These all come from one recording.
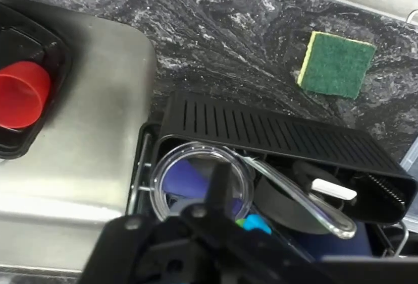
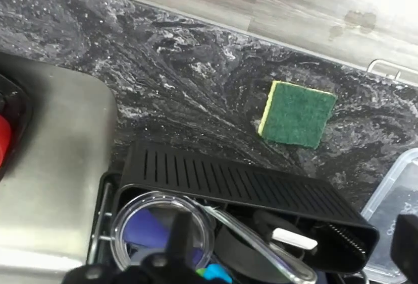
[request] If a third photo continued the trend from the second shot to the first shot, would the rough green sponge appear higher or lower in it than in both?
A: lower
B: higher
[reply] B
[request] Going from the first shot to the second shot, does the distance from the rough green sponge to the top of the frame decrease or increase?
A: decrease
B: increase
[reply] B
